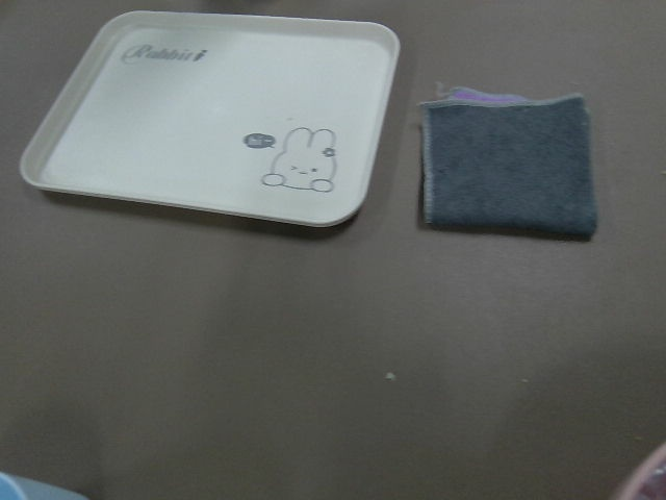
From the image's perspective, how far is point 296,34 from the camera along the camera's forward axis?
47.1 centimetres

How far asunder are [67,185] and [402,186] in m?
0.287

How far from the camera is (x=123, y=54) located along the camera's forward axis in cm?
48.8

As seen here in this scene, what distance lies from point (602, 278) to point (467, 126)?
0.502 ft

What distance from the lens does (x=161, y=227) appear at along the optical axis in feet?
1.272

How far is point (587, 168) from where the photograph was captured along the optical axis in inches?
14.07

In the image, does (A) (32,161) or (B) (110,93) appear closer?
(A) (32,161)

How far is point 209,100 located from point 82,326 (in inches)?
8.88

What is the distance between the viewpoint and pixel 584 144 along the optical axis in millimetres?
366

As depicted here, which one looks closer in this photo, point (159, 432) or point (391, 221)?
point (159, 432)

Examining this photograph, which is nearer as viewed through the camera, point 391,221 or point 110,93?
point 391,221

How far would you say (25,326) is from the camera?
0.360 meters

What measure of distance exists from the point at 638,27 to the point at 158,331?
485 millimetres

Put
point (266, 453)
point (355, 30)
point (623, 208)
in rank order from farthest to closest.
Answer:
point (355, 30)
point (623, 208)
point (266, 453)

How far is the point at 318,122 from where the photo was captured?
41.8 centimetres

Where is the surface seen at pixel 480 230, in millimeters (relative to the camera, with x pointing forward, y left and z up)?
(355, -108, 13)

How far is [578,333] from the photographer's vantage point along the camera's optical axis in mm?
313

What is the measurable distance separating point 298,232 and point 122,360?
0.510ft

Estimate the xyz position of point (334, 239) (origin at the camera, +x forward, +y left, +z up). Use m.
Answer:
(0.365, 0.000, 0.007)

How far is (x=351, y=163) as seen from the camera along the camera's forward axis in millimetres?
394

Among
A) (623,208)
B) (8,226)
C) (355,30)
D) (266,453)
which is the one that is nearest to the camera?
(266,453)

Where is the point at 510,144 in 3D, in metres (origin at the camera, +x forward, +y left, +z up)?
(0.376, -0.138, 0.081)

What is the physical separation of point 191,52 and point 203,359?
312mm
